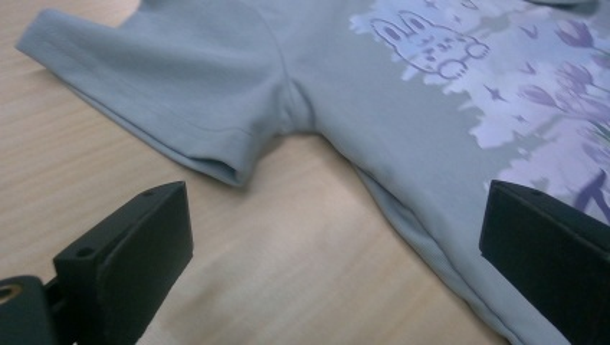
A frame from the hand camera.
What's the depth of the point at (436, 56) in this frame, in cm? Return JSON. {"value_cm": 20.2}
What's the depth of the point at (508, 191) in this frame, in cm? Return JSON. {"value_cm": 7.8}
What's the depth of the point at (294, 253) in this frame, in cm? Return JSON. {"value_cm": 12.6}
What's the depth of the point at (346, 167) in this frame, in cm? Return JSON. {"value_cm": 15.3}
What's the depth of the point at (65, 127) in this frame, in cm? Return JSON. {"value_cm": 14.7}
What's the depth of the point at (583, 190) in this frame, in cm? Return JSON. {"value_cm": 15.4}
